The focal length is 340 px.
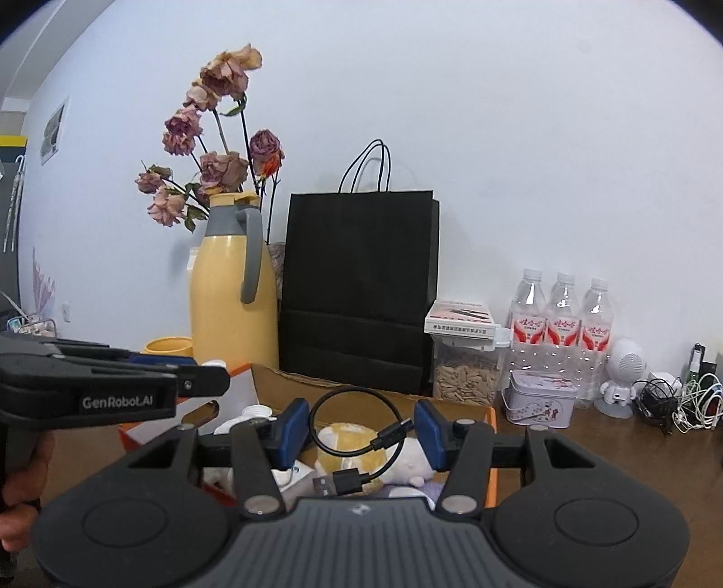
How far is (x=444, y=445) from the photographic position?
9.3 centimetres

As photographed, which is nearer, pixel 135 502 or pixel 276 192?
pixel 135 502

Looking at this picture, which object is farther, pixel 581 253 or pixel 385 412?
pixel 581 253

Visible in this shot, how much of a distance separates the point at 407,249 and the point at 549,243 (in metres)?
0.266

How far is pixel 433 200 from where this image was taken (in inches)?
17.68

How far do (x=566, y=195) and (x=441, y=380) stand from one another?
1.298ft

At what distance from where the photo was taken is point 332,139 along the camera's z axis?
1.972 feet

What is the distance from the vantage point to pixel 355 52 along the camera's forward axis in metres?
0.540

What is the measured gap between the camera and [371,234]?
1.664 ft

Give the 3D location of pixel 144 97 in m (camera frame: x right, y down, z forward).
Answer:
(-0.735, -0.769, 0.754)

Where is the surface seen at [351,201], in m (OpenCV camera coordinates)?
(-0.017, -0.199, 0.514)

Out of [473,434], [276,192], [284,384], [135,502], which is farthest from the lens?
[276,192]

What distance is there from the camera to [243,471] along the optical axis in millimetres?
67

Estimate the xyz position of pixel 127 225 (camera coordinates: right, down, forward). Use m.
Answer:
(-0.761, -0.324, 0.859)

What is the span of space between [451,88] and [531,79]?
0.532ft

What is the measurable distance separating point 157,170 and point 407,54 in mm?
570

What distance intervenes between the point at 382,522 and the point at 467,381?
1.475 feet

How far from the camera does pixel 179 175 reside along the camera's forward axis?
2.448 feet

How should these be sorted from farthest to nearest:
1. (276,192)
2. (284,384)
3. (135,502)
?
(276,192) > (284,384) > (135,502)

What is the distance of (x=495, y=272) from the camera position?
557 millimetres

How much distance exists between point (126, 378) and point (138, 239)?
3.290 feet

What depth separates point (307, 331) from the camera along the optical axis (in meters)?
0.570

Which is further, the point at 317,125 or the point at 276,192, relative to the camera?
the point at 276,192
